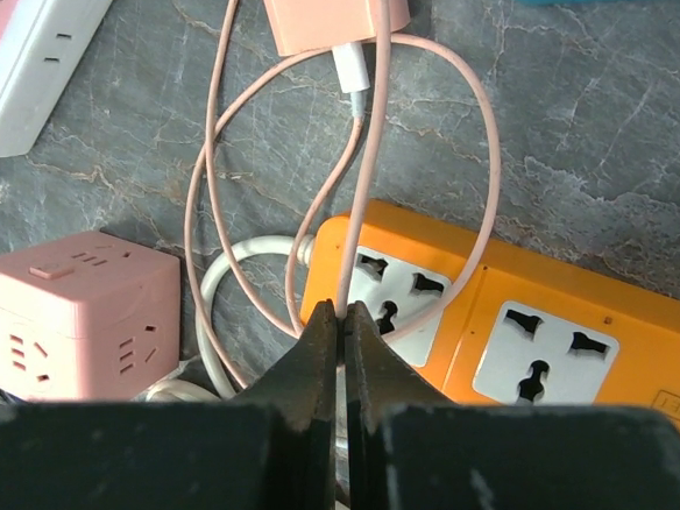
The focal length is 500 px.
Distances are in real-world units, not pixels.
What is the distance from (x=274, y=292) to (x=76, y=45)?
0.451 feet

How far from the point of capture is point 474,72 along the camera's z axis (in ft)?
0.54

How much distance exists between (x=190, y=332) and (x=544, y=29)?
0.649 feet

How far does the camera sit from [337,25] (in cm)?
15.0

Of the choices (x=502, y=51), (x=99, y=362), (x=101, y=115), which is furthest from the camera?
(x=101, y=115)

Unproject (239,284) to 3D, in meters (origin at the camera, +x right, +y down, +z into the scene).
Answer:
(-0.042, 0.012, 0.210)

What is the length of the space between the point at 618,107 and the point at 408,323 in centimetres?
9.2

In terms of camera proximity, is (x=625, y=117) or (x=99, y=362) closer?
(x=625, y=117)

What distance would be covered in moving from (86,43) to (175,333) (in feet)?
0.45

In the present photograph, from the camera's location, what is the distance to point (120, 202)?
0.799ft

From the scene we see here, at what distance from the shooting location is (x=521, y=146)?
16.4cm

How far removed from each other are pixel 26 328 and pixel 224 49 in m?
0.14

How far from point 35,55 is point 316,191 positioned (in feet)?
0.42

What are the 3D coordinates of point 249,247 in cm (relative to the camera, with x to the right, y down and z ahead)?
(-3.7, -0.3, 20.8)

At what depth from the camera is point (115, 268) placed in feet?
0.71

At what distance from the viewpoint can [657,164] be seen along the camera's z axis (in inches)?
5.90

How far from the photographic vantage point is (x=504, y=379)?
155mm

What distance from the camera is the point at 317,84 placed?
0.613 feet

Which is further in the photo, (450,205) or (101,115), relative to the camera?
(101,115)

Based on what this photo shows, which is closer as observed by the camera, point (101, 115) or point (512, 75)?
point (512, 75)

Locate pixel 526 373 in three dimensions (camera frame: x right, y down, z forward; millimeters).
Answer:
(57, 36, 152)

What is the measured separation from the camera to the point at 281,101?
195 millimetres

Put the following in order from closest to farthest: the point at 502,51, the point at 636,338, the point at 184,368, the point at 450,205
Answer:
1. the point at 636,338
2. the point at 502,51
3. the point at 450,205
4. the point at 184,368
